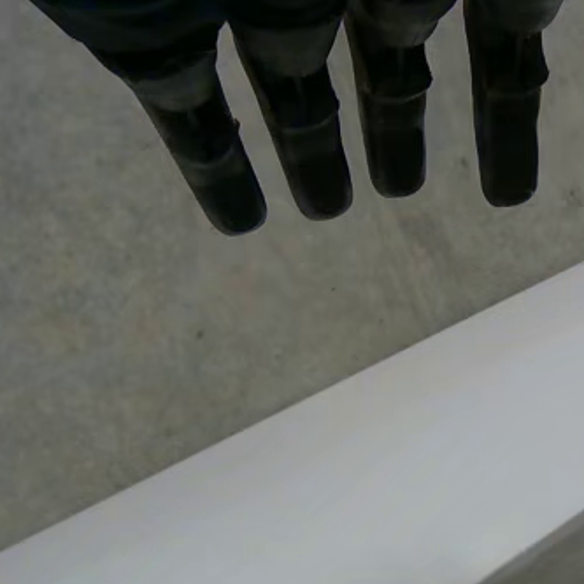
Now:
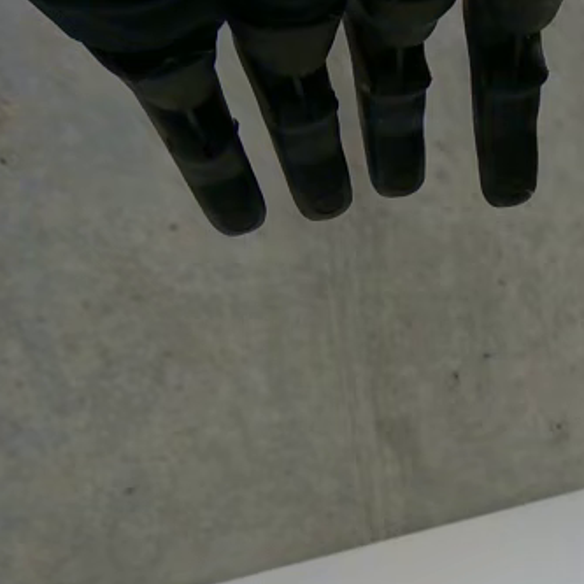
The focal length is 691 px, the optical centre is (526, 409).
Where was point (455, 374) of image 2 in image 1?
[464, 160]
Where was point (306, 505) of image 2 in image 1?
[358, 316]
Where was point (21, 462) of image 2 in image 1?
[98, 326]
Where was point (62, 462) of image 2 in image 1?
[132, 319]
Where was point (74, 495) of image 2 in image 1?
[153, 347]
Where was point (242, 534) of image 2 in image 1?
[310, 352]
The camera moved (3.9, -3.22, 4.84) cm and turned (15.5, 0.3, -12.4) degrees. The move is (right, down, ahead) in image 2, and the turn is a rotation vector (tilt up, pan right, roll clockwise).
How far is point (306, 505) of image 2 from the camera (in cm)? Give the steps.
Match in image 1: (358, 316)
Lens distortion: small
With the camera's turn undone = (358, 316) rotated by (-15.5, -0.3, 12.4) degrees = (359, 468)
Parallax in x = 359 − 306 = 53 px
Pixels from centre = 359 − 526 = -167 px
Depth = (focal length × move right − pixels from centre × move ahead) ÷ parallax = (691 × 3.9 − (-167) × 4.84) ÷ 53 = (2694.9 − (-808.28)) ÷ 53 = 3503.18 ÷ 53 = 66.1 cm
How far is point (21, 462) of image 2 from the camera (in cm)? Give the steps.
Match in image 1: (98, 326)
Lens distortion: small
With the camera's turn undone = (98, 326) rotated by (-15.5, -0.3, 12.4) degrees = (106, 423)
Parallax in x = 106 − 21 = 85 px
Pixels from centre = 106 − 526 = -420 px
Depth = (focal length × move right − pixels from centre × move ahead) ÷ parallax = (691 × 3.9 − (-420) × 4.84) ÷ 85 = (2694.9 − (-2032.8)) ÷ 85 = 4727.7 ÷ 85 = 55.6 cm
